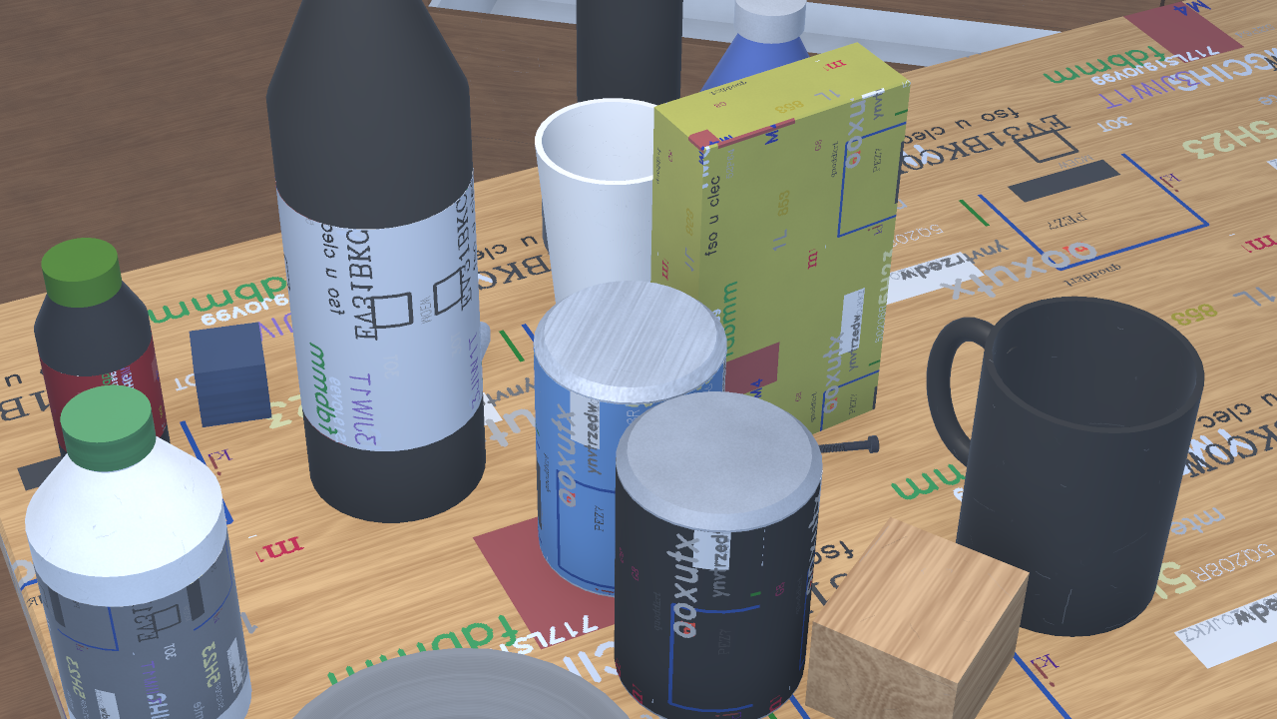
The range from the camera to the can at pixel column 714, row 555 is 72 cm.
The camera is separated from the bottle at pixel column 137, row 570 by 70 cm.
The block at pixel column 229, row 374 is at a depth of 90 cm.
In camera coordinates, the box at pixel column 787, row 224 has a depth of 83 cm.
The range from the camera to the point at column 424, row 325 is 81 cm.
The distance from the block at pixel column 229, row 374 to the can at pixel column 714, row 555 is 28 cm.
